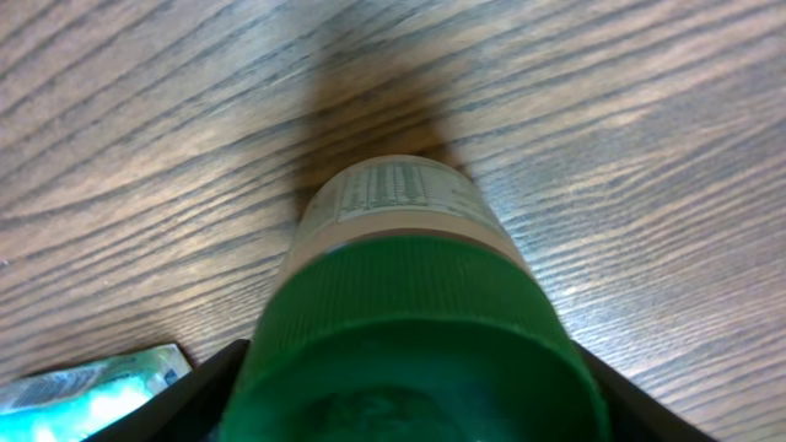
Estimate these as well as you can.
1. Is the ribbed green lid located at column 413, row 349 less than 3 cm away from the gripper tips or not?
No
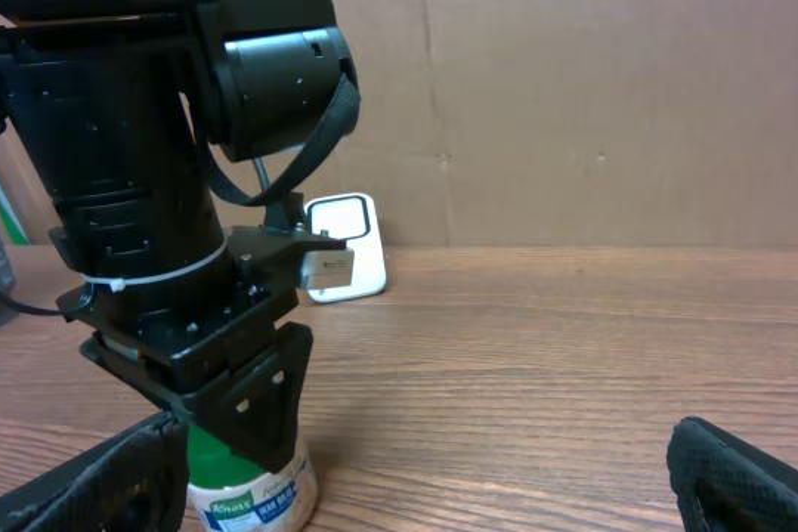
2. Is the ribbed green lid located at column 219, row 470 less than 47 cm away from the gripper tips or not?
Yes
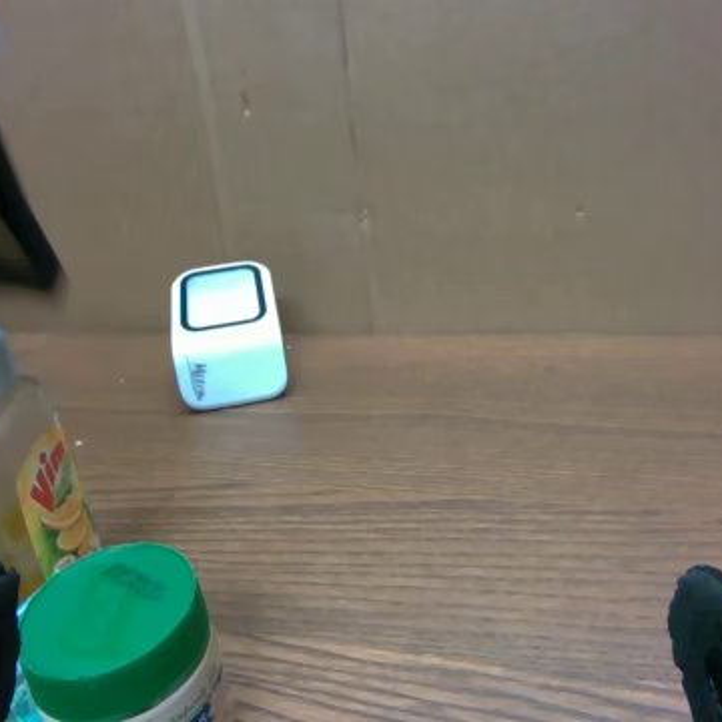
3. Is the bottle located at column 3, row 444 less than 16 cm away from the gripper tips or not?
No
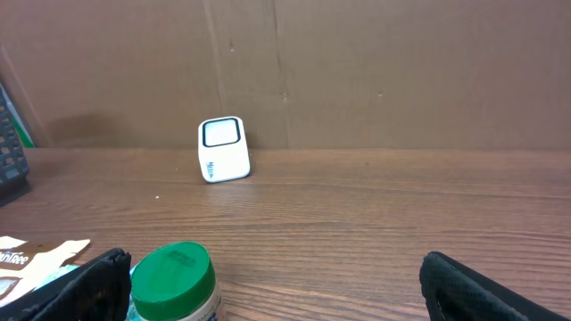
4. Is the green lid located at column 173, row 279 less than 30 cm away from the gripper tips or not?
Yes
